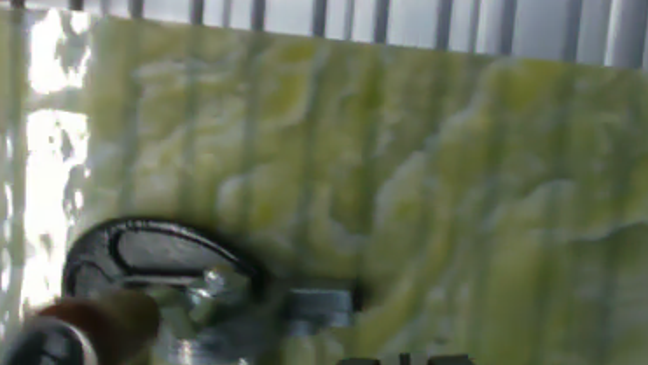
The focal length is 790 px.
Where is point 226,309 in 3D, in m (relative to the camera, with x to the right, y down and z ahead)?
(-0.059, 0.078, 0.498)

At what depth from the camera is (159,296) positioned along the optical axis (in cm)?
52.2

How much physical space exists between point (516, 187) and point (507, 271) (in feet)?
0.180

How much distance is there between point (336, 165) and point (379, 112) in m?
0.045

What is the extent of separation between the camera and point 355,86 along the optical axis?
0.504 meters

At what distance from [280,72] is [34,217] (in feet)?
0.646

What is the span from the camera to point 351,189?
0.514 m

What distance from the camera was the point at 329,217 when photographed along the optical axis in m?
0.520

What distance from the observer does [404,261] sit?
1.684ft

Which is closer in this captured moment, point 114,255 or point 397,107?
point 397,107

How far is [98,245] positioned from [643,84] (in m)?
0.367

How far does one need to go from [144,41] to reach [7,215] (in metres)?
0.154

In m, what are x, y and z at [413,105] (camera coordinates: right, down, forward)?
(0.056, -0.049, 0.498)

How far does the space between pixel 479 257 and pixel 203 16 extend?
0.237 metres

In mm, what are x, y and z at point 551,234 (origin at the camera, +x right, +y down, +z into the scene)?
(144, 34, 490)

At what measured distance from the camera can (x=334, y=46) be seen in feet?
1.650

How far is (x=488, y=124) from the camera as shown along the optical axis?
48.9cm

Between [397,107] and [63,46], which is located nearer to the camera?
[397,107]

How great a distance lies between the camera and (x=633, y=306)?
0.485 meters

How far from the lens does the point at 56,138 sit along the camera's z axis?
0.552m
